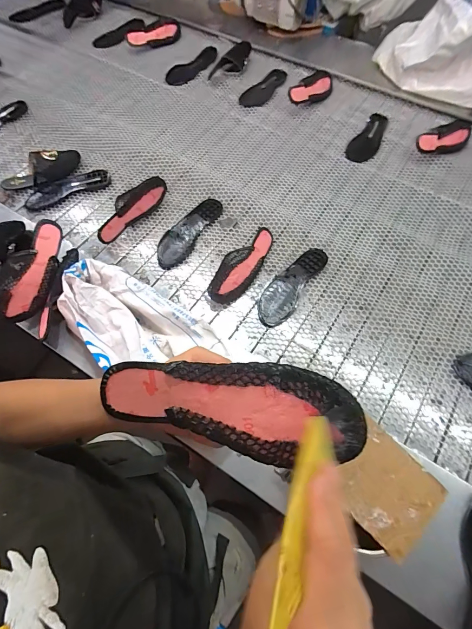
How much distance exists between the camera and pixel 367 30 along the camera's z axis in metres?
1.214

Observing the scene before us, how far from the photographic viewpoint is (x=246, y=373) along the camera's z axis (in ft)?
0.900

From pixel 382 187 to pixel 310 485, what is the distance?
98.7 cm

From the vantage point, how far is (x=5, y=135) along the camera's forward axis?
1.025 m

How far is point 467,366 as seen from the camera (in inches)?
28.55

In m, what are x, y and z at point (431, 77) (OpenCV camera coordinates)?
(0.666, -0.806, 1.058)

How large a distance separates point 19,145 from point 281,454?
123.4 cm

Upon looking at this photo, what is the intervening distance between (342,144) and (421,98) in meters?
0.369

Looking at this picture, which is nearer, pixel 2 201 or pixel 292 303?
pixel 292 303

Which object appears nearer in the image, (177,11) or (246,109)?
(246,109)

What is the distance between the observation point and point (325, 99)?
1.093 meters

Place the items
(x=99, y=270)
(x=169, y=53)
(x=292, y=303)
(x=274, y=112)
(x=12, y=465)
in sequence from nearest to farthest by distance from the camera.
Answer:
(x=12, y=465)
(x=99, y=270)
(x=292, y=303)
(x=274, y=112)
(x=169, y=53)

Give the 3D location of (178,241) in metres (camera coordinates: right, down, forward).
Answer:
(-0.156, -0.201, 0.851)

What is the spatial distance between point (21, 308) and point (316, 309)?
0.697 m

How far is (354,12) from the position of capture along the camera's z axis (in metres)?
1.166

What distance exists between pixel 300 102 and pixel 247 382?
112.0cm

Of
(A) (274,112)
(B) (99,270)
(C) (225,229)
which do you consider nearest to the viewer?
(B) (99,270)

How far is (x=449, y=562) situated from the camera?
55.2 centimetres

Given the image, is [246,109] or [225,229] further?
[246,109]

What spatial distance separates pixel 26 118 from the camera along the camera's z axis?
3.416ft

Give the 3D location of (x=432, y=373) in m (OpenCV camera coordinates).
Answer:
(0.463, 0.140, 0.731)

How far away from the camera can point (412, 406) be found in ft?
2.292

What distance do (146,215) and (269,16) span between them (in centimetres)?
90.5
